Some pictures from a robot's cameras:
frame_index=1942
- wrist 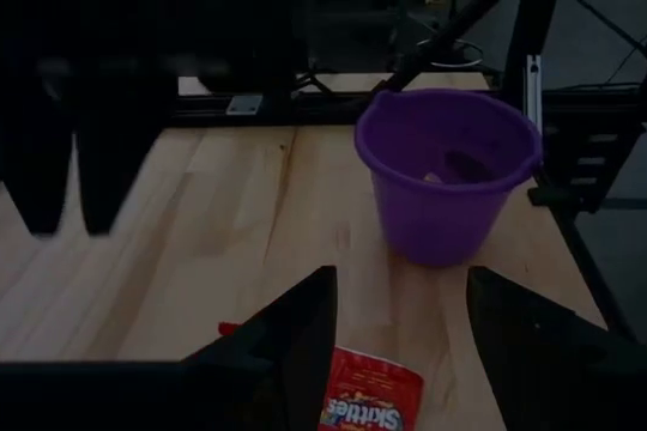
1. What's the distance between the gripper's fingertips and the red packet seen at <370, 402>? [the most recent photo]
22.6cm.
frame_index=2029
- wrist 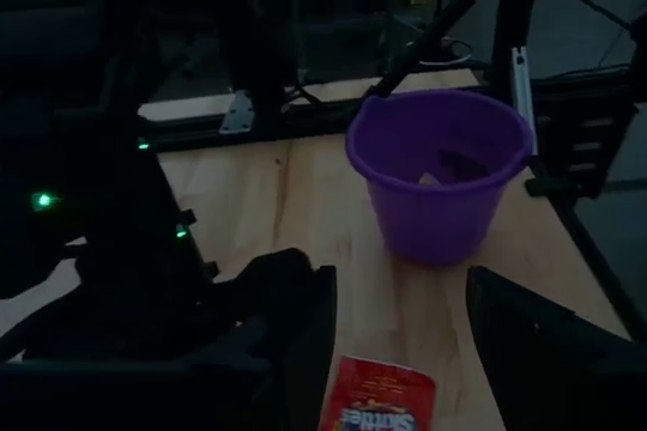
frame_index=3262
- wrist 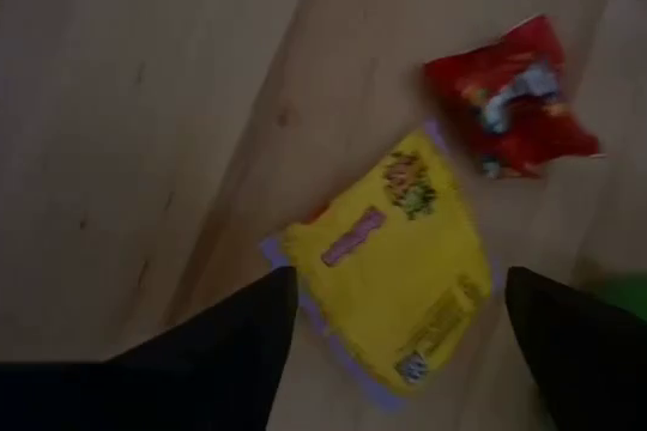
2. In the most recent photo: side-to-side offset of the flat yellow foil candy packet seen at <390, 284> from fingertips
0.4cm to the left.
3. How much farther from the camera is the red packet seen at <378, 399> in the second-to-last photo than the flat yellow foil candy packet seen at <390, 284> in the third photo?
17.4cm.
